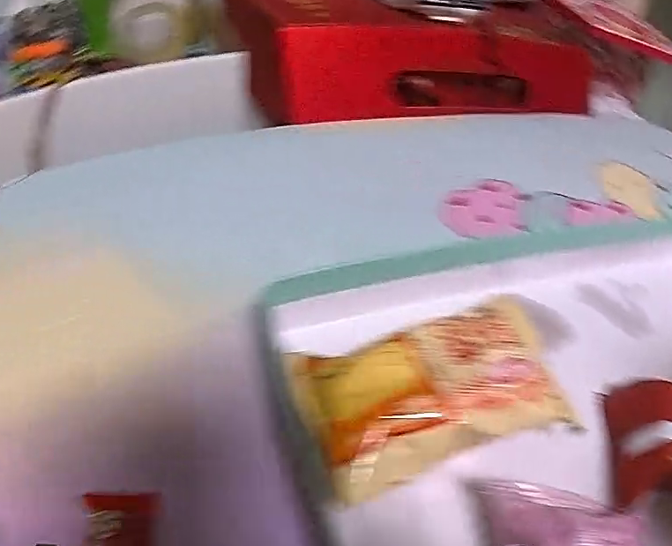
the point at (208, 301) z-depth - 23.8 centimeters
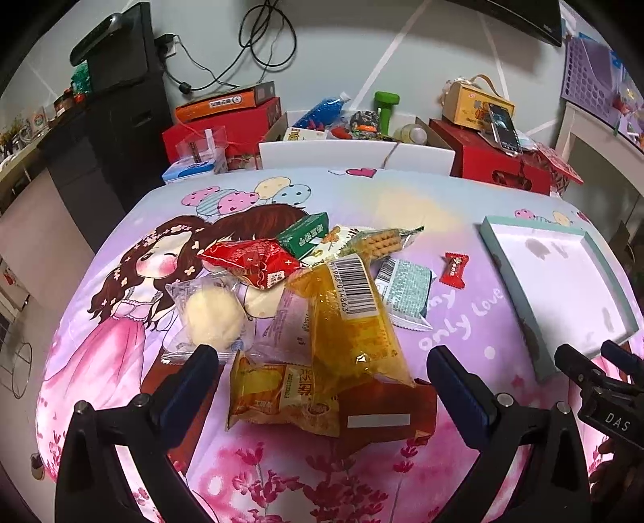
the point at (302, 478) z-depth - 13.4 centimeters
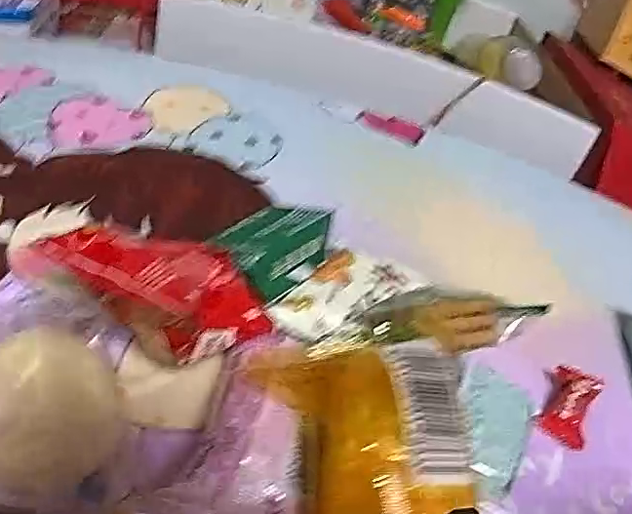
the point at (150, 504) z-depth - 17.7 centimeters
